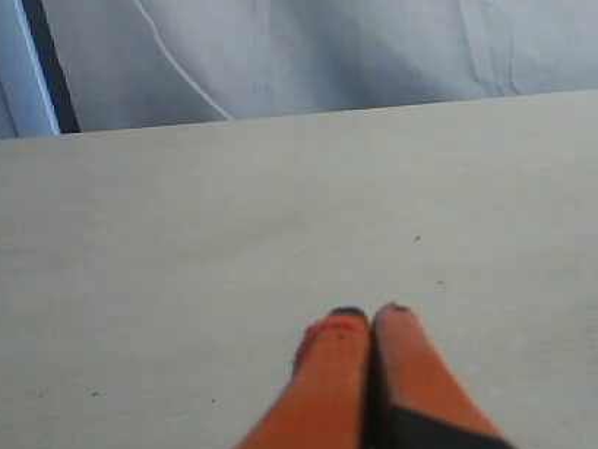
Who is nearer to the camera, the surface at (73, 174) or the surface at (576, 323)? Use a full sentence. Comparing the surface at (73, 174) and the surface at (576, 323), the smaller distance from the camera belongs to the surface at (576, 323).
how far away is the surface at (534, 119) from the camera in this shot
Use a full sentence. The surface at (534, 119) has a depth from the camera of 63.5 cm.
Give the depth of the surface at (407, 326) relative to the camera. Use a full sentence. The surface at (407, 326) appears at a camera distance of 10.8 cm.
